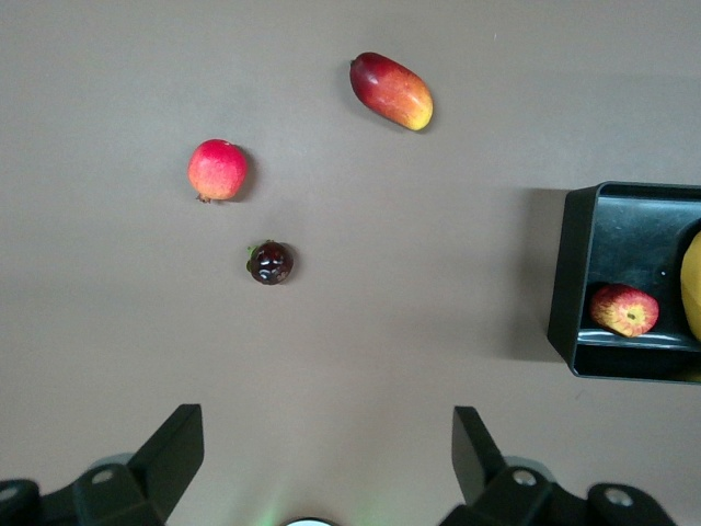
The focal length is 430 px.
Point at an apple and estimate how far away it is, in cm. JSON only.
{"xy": [624, 309], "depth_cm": 54.8}
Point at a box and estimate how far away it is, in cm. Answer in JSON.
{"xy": [629, 232], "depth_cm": 59.1}
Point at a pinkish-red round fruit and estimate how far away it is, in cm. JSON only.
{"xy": [217, 167], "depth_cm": 54.6}
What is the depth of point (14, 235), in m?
0.64
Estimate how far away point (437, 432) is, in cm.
66.1
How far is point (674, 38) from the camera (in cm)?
54.8
